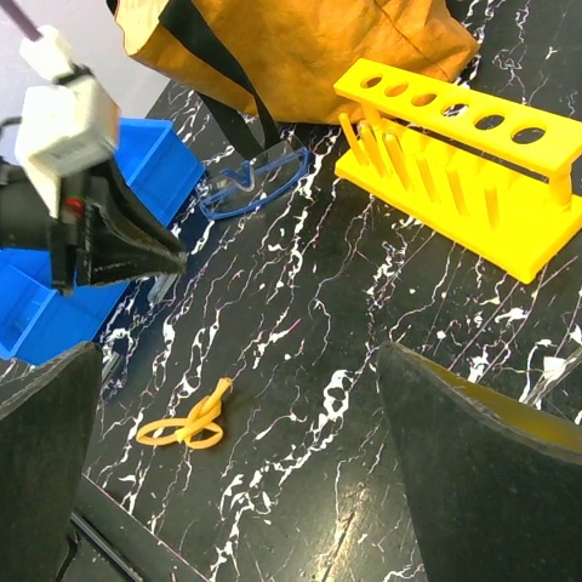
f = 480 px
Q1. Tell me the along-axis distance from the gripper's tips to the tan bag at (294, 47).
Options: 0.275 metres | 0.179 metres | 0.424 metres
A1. 0.424 metres

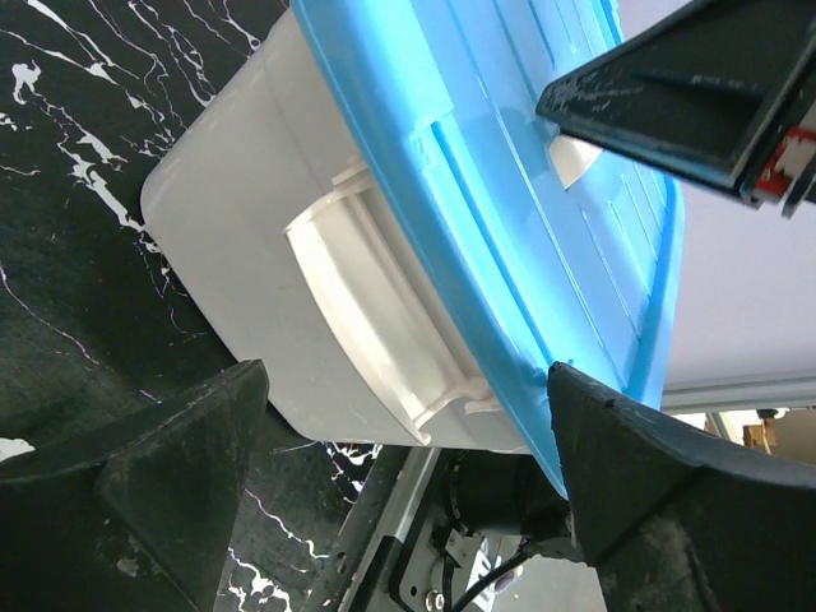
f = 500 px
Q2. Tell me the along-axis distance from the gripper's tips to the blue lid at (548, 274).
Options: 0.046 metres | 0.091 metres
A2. 0.046 metres

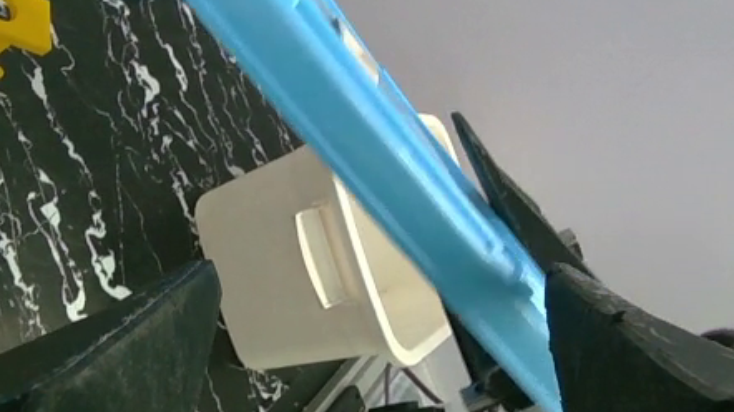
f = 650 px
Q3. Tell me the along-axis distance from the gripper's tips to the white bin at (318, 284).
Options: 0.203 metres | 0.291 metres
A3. 0.203 metres

